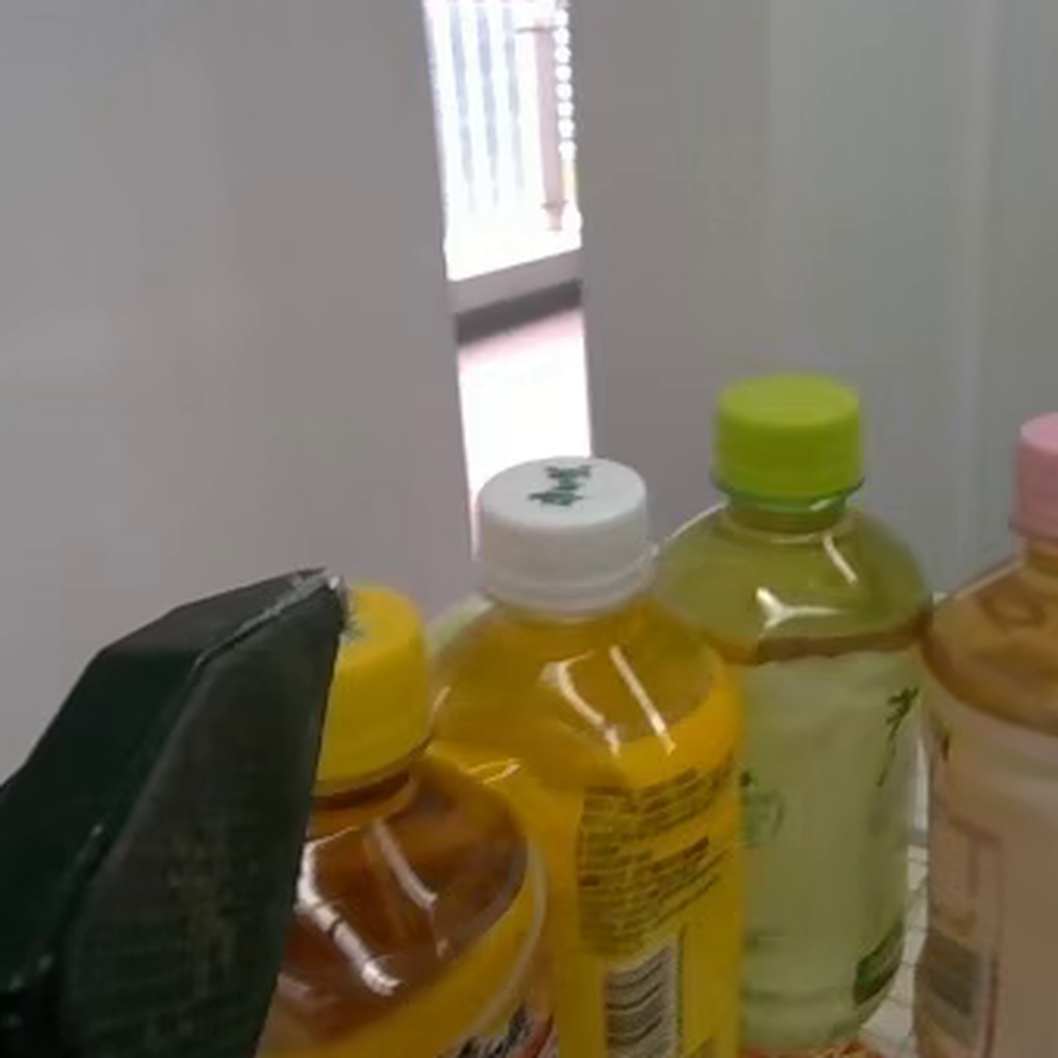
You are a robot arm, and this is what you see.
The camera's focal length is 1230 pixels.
[request] In a Ken Burns effect going from the yellow cap near x=788, y=432 to the white cap near x=566, y=525, does the view drift left or right?
[reply] left
[request] If you rotated the image a full 360 degrees, which side of the yellow cap near x=788, y=432 would the white cap near x=566, y=525 be on, left or right?
[reply] left
